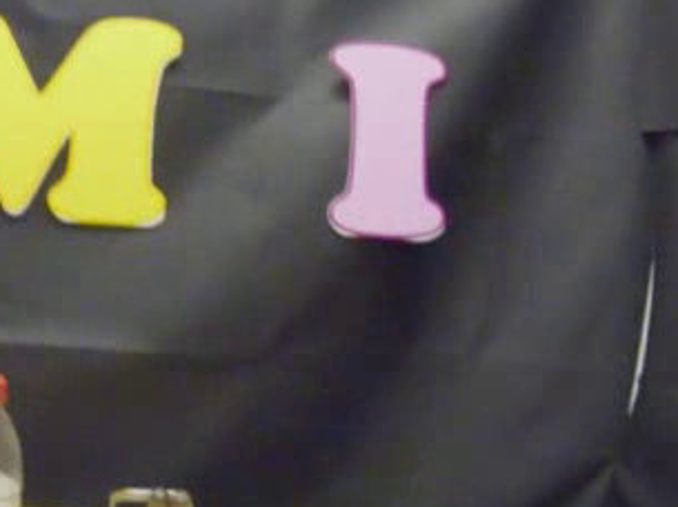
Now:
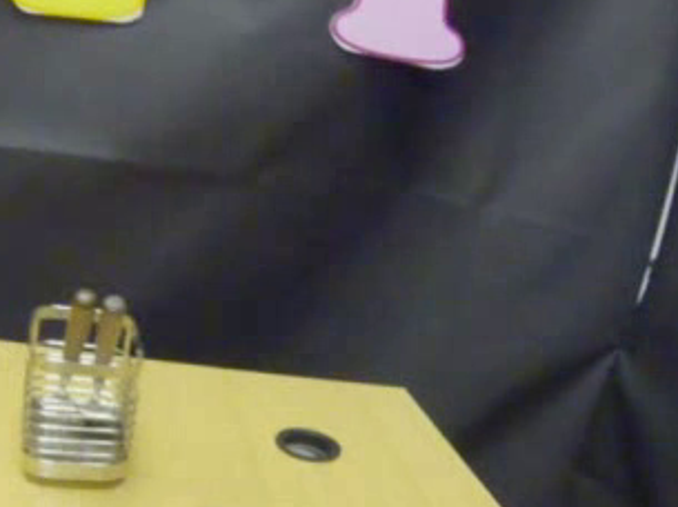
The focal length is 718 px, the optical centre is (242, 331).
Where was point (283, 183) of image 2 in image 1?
[301, 355]
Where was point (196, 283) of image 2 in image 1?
[233, 449]
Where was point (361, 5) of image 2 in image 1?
[352, 190]
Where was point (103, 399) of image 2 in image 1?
out of view
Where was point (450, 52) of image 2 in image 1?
[433, 224]
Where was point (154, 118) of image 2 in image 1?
[184, 309]
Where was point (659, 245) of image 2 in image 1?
[642, 362]
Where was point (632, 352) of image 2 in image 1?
[626, 464]
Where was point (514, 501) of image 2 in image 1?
out of view
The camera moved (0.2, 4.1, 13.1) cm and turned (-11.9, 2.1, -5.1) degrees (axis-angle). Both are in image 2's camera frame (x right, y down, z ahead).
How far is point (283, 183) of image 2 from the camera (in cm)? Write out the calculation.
Same point in image 1: (301, 355)
Lens distortion: too large to triangulate
Depth ≈ 81.9 cm
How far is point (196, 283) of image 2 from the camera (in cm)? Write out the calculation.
Same point in image 1: (233, 449)
Lens distortion: too large to triangulate
Depth ≈ 84.3 cm
